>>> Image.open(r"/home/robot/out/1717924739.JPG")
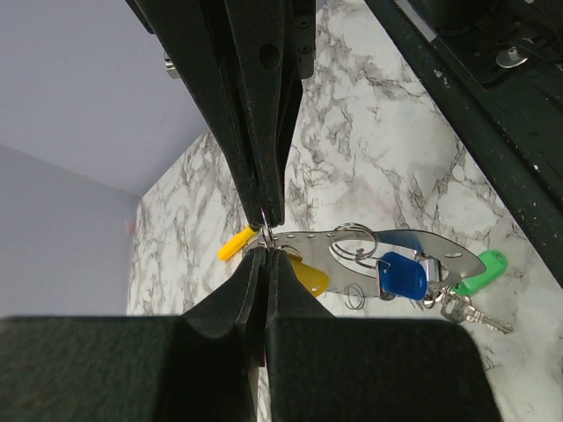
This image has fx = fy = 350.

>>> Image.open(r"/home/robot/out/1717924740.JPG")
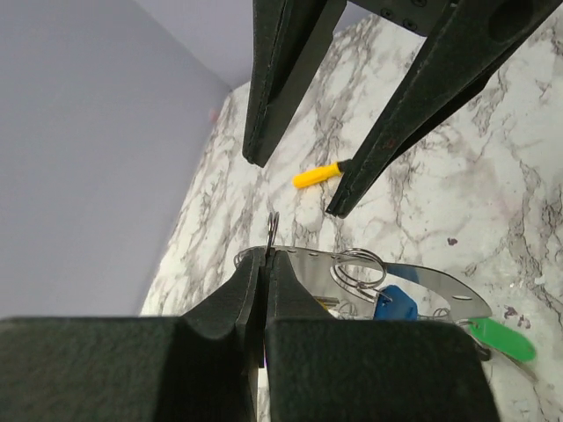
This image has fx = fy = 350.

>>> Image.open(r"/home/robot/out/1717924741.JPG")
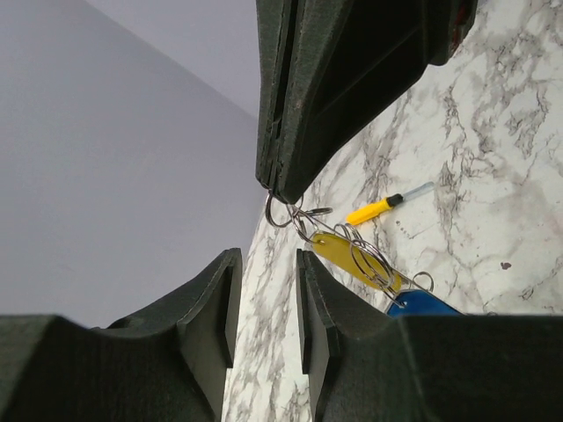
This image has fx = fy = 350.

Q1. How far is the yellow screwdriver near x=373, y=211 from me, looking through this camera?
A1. Approximately 0.498 m

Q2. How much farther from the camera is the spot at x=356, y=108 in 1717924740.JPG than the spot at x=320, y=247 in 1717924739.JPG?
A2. 0.347 m

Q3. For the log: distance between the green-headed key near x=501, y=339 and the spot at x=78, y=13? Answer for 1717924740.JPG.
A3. Approximately 0.825 m

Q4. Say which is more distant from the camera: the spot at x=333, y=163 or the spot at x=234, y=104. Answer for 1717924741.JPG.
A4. The spot at x=234, y=104

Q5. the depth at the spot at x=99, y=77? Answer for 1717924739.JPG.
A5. Approximately 0.664 m

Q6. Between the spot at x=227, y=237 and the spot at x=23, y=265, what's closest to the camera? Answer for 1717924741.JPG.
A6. The spot at x=23, y=265

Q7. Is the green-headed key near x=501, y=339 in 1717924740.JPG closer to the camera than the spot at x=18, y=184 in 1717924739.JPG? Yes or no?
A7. Yes

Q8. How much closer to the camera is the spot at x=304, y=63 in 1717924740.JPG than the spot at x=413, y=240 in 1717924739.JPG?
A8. 0.059 m

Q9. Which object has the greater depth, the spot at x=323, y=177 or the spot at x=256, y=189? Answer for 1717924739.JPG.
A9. The spot at x=323, y=177

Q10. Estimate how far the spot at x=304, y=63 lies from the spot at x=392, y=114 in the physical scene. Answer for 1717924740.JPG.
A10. Approximately 0.042 m

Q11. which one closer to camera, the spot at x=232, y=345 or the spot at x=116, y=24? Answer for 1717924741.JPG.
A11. The spot at x=232, y=345

